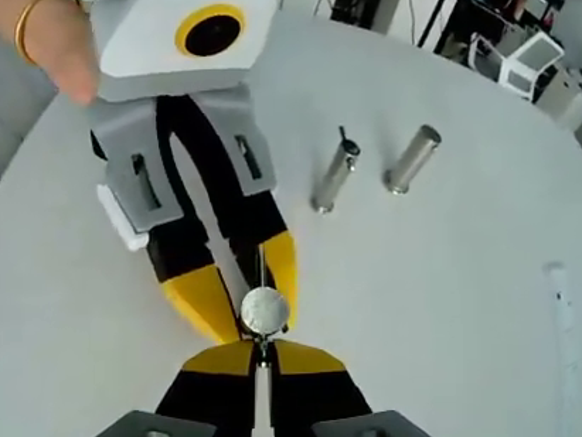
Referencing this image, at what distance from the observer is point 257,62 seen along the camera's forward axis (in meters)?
0.31

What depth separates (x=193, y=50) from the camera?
0.300 ft

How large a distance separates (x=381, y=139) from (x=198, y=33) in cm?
23.1

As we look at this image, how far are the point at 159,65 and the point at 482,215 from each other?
303 millimetres

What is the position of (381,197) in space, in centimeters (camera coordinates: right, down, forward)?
(7.5, -1.7, 24.0)

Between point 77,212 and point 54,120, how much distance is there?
121 mm

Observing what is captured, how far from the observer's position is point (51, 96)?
0.23 metres

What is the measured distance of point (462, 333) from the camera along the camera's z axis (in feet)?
0.63

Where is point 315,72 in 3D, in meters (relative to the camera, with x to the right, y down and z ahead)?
(0.032, -0.169, 0.321)

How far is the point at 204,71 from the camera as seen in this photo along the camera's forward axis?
0.11 metres

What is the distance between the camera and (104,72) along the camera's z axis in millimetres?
83

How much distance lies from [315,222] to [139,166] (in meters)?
0.13

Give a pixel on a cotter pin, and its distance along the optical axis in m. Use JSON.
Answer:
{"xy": [264, 341], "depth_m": 0.110}

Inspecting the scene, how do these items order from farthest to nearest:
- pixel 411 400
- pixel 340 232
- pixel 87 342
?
pixel 340 232 > pixel 411 400 > pixel 87 342

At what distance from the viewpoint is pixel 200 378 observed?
7.4 centimetres

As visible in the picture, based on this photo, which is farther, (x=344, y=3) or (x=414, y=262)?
(x=344, y=3)

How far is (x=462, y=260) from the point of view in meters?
0.23

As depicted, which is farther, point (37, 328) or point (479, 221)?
point (479, 221)
